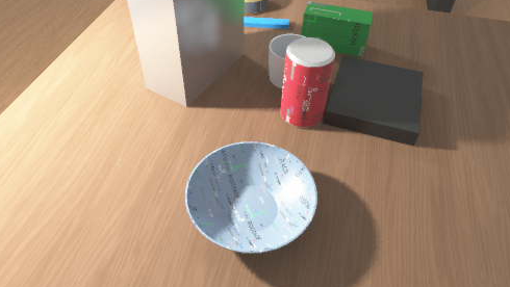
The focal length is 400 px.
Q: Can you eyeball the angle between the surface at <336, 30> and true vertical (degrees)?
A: 0
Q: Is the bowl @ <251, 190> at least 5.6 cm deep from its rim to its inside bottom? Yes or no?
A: No.
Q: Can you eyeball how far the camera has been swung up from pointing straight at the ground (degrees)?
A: 42
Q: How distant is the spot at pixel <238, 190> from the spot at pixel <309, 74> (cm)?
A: 17.8
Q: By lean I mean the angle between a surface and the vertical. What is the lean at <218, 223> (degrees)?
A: 58
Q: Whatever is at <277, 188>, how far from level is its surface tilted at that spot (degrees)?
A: 30
